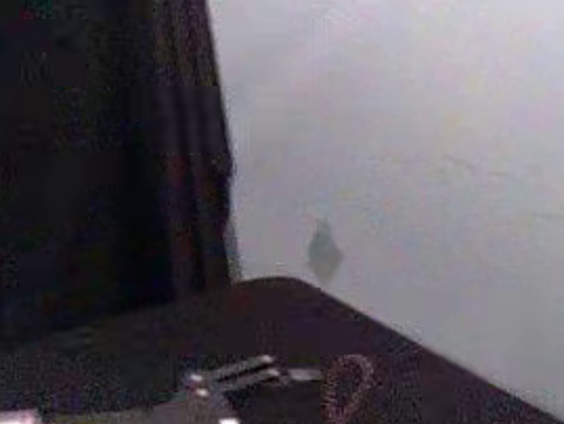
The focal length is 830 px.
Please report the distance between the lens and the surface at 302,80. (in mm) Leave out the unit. 837
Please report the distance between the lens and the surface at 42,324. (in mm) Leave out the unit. 977
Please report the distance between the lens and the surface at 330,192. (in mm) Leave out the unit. 843
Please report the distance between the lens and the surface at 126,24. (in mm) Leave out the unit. 961
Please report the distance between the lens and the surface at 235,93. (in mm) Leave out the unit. 961
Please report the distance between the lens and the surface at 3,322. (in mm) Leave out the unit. 949
